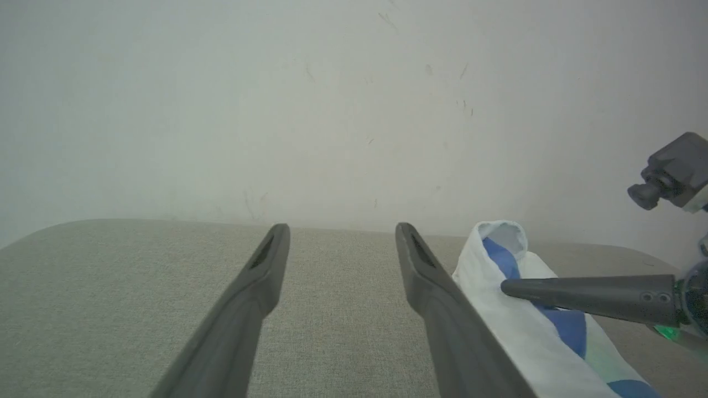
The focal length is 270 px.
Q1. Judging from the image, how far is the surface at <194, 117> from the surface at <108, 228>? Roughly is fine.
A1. Looks like 23 cm.

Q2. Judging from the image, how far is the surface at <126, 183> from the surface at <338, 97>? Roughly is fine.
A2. Looks like 47 cm.

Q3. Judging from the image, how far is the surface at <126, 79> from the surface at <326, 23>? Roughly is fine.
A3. Looks like 36 cm.

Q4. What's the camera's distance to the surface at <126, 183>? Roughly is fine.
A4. Depth: 55 cm.

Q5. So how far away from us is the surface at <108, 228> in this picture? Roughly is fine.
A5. About 40 cm.

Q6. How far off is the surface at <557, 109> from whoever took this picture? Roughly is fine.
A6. 52 cm, roughly.

